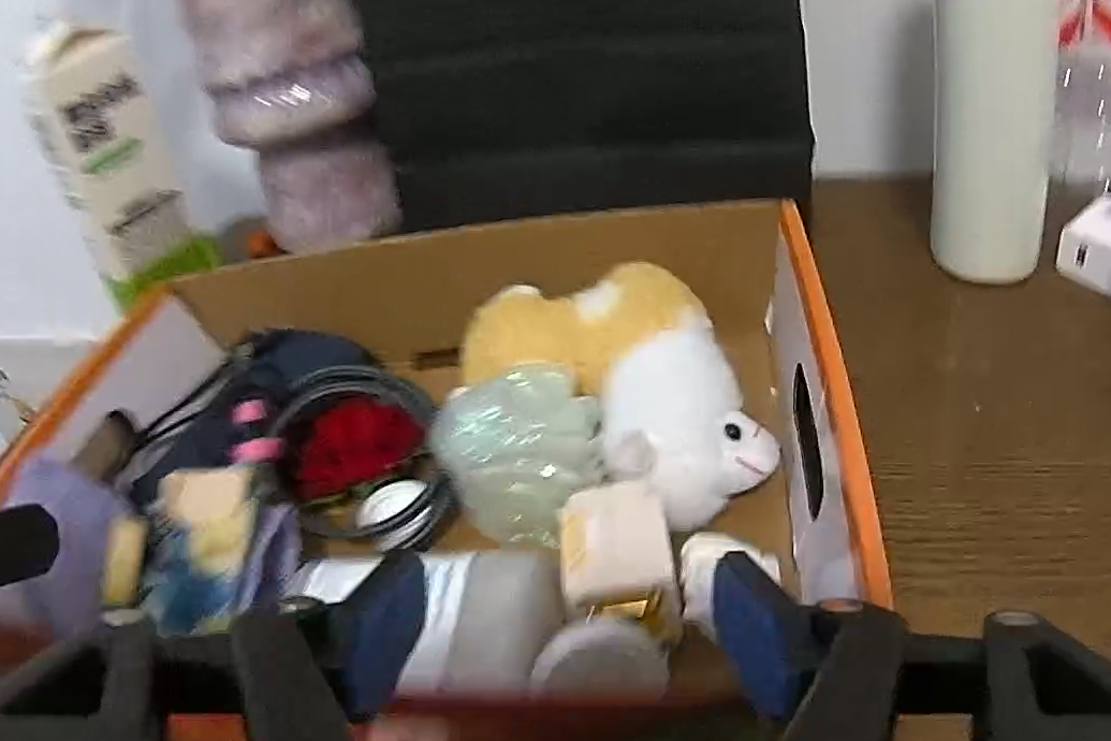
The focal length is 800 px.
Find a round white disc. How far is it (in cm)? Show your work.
Position in the image: (597, 659)
Edge pixels: (538, 656), (668, 656)
Span in pixels = 668 - 538 = 130 px
Actual span ≈ 3.4 cm
Distance from the camera = focal length * actual span / span in pixels = 800 * 3.4 / 130 = 20.9 cm
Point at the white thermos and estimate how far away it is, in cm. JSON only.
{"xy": [995, 66], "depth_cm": 31.2}
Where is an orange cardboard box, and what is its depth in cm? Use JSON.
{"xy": [847, 439], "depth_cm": 21.0}
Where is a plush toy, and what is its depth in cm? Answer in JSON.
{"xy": [678, 398], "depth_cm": 27.4}
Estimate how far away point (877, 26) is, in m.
0.446
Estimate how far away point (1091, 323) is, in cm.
33.7
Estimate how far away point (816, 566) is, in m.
0.231
